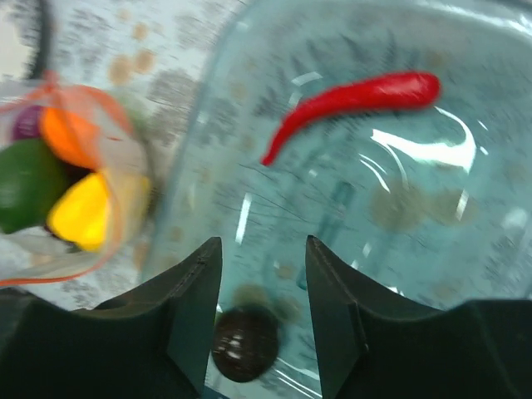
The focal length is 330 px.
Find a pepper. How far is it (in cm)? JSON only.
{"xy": [400, 91], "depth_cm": 24.5}
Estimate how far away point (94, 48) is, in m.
0.432
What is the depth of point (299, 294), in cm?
31.1
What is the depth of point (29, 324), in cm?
3.5
